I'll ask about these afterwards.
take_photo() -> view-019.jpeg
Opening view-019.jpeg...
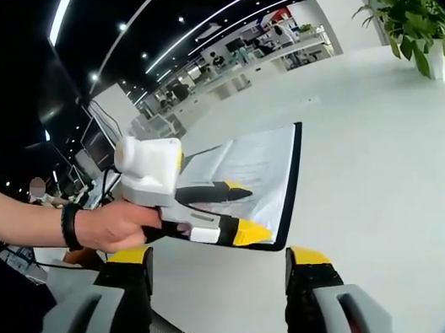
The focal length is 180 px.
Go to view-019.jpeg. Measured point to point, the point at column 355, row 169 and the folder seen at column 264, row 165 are 17.6 cm apart.
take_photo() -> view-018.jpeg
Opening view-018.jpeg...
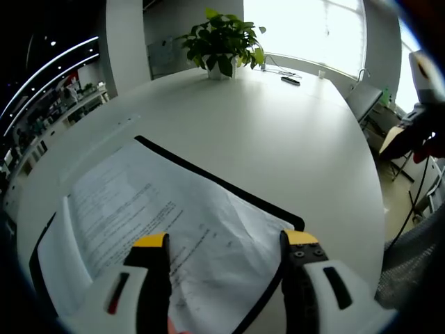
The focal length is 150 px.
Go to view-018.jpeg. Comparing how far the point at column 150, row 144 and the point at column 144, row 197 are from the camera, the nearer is the point at column 144, row 197.
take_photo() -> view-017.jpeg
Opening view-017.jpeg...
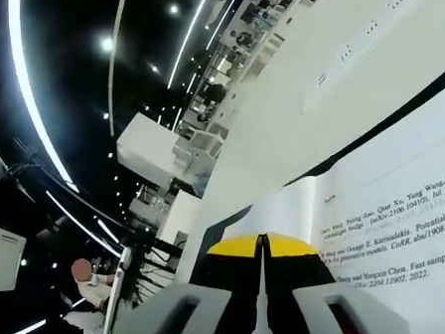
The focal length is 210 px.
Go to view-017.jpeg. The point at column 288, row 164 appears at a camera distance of 19.1 cm.
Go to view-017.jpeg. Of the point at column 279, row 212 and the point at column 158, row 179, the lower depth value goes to the point at column 279, row 212.
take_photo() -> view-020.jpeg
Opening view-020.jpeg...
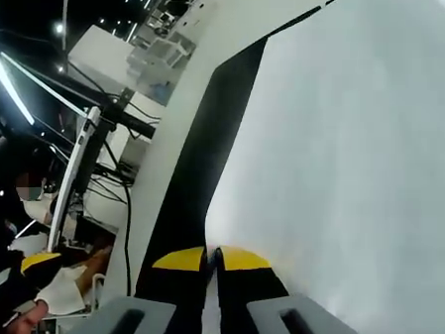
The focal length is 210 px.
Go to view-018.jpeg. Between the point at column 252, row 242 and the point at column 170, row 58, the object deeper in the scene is the point at column 170, row 58.
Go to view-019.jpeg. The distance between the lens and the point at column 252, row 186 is 31.3 cm.
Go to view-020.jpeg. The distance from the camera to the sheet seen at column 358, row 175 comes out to 7.7 cm.
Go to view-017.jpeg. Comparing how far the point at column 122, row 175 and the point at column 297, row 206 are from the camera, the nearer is the point at column 297, row 206.
